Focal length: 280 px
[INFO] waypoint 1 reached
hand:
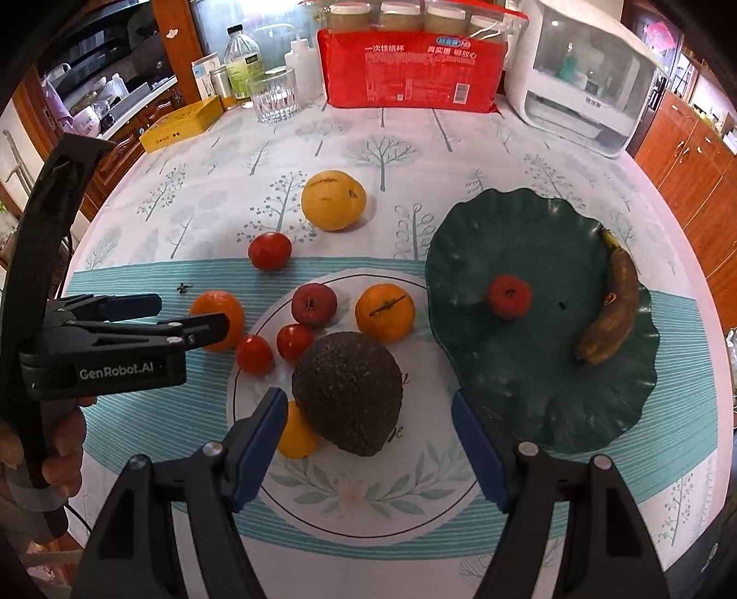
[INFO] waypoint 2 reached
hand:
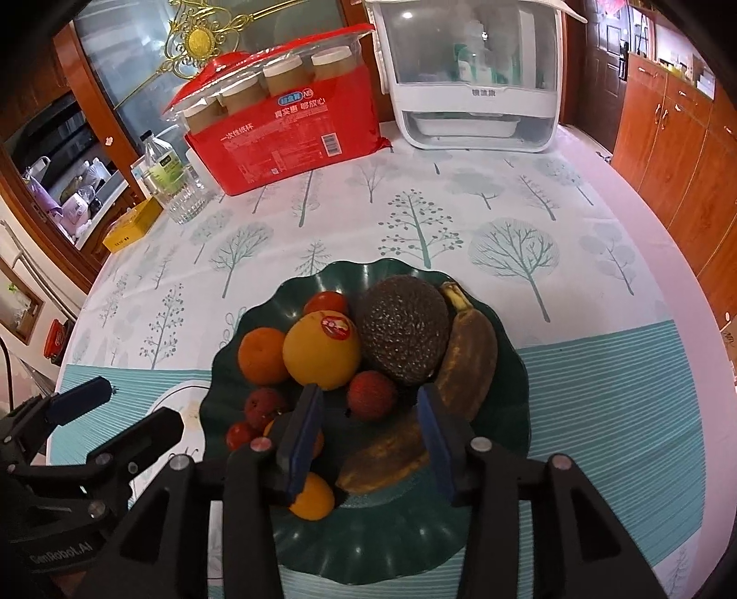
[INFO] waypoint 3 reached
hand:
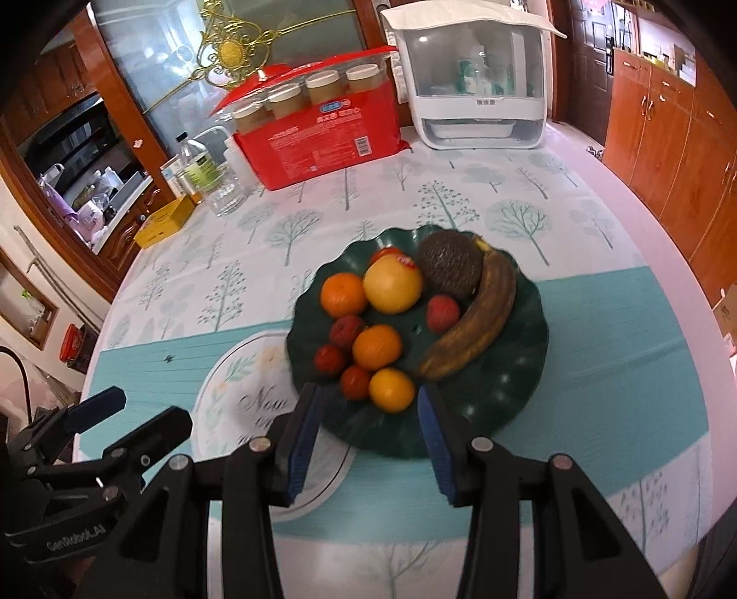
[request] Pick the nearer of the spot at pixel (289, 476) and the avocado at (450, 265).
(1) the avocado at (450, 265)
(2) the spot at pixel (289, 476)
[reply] (2) the spot at pixel (289, 476)
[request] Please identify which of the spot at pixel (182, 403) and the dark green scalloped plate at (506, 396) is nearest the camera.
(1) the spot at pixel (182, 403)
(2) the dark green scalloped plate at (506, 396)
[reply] (2) the dark green scalloped plate at (506, 396)
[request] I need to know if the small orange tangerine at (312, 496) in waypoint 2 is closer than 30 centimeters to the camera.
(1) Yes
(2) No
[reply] (1) Yes
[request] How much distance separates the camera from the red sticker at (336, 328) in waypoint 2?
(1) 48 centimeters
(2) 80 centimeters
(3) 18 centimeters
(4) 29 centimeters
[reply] (3) 18 centimeters
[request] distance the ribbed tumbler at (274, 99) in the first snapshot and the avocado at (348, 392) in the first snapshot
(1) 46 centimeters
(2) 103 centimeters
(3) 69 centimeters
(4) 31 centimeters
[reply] (1) 46 centimeters
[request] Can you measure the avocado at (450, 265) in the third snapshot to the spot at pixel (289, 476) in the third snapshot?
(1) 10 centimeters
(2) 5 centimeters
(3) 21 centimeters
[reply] (3) 21 centimeters
